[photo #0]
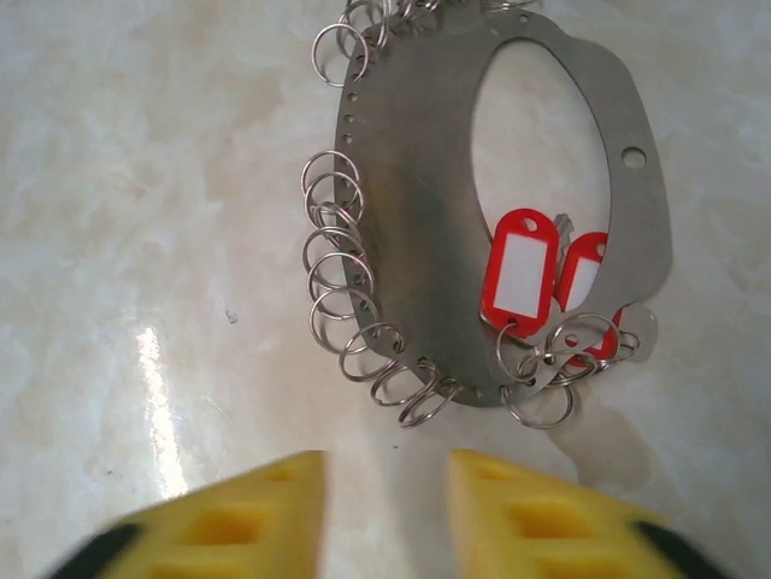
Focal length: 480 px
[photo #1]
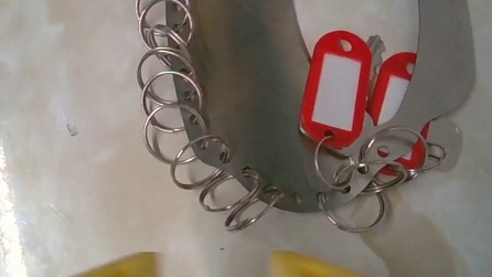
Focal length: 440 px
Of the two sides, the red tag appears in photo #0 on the right.
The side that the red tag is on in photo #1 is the right.
